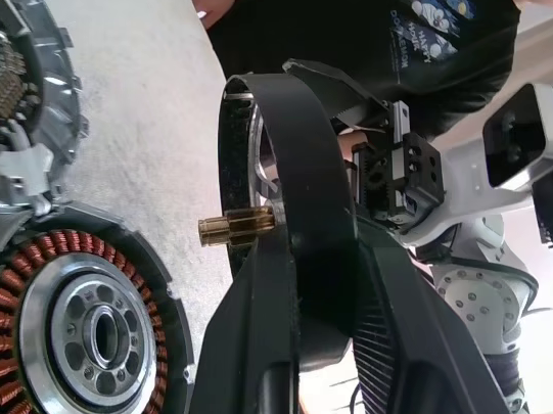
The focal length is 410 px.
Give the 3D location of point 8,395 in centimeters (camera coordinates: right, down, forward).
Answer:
(-7.0, 4.9, 10.3)

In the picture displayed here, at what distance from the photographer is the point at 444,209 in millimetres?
228

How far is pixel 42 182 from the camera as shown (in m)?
0.126

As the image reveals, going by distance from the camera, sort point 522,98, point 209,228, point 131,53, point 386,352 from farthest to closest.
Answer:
point 131,53 > point 522,98 > point 209,228 > point 386,352

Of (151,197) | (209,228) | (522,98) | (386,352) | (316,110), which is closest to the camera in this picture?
(386,352)

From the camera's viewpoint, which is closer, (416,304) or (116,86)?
(416,304)

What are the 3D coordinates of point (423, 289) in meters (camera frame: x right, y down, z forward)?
(0.025, 0.014, 0.067)

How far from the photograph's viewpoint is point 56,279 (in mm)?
129

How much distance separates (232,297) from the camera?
0.224 ft

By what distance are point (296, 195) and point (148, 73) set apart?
12.63 inches

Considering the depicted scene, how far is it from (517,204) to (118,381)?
206mm

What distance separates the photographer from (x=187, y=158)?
35.6cm

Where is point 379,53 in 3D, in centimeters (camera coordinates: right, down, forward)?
(20.2, -30.0, 77.4)

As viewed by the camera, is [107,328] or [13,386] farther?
[107,328]

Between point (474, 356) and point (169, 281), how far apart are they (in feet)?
0.476

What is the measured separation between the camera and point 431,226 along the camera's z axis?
231 millimetres

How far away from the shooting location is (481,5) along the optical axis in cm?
74.4

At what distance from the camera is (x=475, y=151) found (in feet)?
0.737

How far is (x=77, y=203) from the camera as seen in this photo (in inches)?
5.55

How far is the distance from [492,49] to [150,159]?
0.754 meters

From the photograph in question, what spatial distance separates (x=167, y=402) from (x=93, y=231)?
7.5 centimetres

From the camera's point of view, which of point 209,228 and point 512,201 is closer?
point 209,228

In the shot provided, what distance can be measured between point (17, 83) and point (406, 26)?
76.7 centimetres
